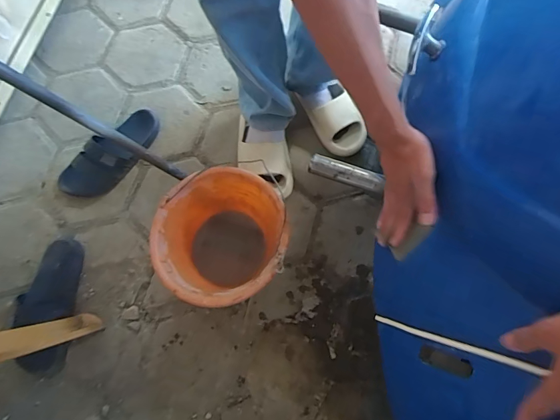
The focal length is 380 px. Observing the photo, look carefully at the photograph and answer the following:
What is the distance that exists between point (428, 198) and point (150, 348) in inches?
23.99

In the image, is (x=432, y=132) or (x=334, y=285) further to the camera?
(x=334, y=285)

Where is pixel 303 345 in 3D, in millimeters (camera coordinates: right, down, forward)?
(46, 263, 769)

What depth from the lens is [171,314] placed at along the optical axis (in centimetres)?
79.5

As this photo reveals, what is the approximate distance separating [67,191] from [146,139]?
206 millimetres

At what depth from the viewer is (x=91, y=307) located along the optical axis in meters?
0.800

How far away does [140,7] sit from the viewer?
98.5 centimetres

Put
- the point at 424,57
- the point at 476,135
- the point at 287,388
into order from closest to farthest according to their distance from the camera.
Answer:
the point at 476,135
the point at 424,57
the point at 287,388

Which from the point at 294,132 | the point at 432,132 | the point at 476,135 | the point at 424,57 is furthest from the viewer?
the point at 294,132

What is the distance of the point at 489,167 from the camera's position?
16.08 inches

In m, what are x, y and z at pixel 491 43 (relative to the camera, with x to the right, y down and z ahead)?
(0.264, -0.208, 0.458)

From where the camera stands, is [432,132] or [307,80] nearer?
[432,132]

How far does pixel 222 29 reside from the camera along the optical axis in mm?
569

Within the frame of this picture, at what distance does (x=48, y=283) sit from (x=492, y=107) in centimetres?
84.5

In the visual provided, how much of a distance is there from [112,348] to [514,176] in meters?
0.757

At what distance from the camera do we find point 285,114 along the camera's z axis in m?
0.810

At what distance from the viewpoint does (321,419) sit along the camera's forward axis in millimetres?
737

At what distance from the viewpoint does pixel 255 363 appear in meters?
0.773

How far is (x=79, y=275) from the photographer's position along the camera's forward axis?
817 mm

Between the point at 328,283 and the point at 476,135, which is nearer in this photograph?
the point at 476,135

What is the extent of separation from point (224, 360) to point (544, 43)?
2.370 feet

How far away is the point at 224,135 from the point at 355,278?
0.440 metres

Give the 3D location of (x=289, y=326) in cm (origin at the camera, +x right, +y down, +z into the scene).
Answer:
(2.0, 23.3, 78.8)
